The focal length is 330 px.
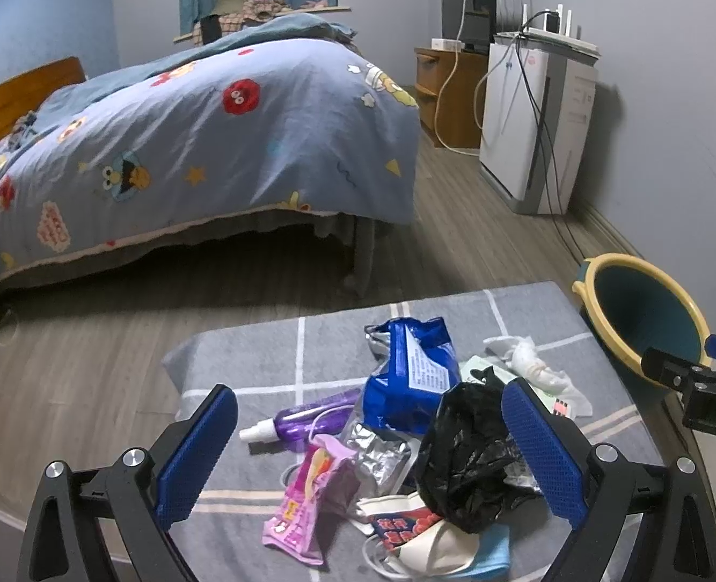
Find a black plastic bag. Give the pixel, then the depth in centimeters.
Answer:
(470, 468), 18.3 centimeters

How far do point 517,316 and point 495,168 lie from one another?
3.122 feet

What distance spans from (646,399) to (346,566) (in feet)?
1.36

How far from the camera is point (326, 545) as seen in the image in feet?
0.73

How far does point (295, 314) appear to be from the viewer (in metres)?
0.74

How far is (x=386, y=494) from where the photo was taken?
0.24m

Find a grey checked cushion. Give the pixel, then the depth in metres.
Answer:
(264, 347), 0.384 metres

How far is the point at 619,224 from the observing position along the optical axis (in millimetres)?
808

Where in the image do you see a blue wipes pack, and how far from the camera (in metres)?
(409, 369), 0.263 metres

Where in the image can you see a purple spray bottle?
(312,420)

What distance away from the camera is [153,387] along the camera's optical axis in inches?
23.48

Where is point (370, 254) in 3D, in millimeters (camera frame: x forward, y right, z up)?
(750, 29, 82)

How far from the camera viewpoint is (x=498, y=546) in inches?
7.22

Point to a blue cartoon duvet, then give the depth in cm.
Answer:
[183,143], 56.9 cm

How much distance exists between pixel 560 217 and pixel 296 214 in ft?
3.04

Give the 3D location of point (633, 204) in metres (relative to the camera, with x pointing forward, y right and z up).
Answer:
(0.725, 0.839, 0.270)

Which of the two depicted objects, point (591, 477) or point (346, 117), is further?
point (346, 117)

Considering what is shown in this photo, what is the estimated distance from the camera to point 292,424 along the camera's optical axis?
11.37 inches

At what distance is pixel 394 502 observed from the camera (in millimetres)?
225

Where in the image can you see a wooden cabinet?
[452, 95]

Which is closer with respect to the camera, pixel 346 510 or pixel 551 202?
pixel 346 510

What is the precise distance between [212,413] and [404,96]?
25.49 inches

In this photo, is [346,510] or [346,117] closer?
[346,510]
